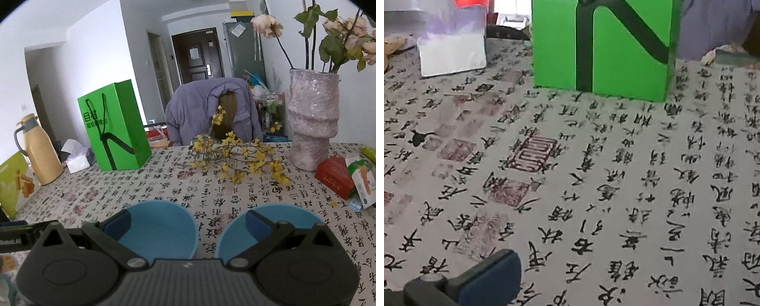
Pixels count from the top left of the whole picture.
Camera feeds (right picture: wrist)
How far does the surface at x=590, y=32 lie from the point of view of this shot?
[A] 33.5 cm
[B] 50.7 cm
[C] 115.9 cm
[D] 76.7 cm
B
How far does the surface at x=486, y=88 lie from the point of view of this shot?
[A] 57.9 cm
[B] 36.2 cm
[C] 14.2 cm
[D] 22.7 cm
A
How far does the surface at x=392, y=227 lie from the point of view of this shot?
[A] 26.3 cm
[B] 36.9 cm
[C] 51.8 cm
B
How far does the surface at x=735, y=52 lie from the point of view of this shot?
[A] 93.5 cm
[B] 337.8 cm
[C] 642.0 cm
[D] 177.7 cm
A
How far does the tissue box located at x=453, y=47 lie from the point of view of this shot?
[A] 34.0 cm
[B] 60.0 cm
B
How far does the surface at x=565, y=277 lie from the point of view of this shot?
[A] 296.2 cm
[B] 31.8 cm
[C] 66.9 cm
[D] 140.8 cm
B
